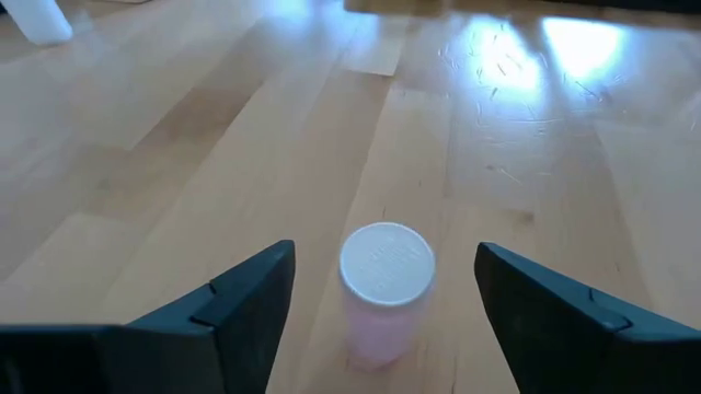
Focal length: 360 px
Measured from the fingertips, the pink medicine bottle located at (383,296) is 0.019 m away.
